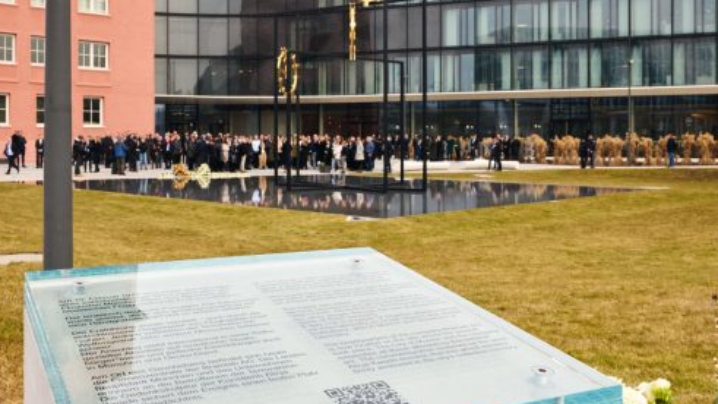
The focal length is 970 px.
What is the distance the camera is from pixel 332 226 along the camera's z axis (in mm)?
19318

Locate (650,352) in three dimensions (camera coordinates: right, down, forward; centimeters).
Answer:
(246, 127, 826)

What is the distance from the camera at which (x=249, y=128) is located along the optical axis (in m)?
70.8

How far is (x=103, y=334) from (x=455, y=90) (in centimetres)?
6411

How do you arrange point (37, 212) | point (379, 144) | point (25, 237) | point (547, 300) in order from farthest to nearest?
point (379, 144)
point (37, 212)
point (25, 237)
point (547, 300)

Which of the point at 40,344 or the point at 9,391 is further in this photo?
the point at 9,391

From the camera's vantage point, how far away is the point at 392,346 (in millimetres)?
3056

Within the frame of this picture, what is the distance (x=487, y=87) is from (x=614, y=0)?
9.56 meters

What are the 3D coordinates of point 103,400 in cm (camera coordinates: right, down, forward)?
(-67, 52, 250)

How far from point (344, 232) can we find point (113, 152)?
1151 inches

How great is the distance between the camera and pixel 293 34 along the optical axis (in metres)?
68.0

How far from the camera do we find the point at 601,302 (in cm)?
1110

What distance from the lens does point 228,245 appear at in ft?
54.9

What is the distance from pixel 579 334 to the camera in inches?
358

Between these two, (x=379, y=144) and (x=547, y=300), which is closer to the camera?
(x=547, y=300)

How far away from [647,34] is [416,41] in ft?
47.8

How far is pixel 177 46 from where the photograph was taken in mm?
67695

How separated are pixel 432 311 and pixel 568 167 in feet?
162

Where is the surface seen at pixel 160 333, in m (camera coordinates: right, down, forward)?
(-0.62, 0.41, 3.01)

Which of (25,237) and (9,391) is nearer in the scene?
(9,391)

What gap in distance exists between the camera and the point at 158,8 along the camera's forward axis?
67081mm

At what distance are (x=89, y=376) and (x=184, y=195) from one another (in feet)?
85.9

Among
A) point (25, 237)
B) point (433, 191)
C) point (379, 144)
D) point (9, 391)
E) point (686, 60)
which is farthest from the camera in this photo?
point (686, 60)
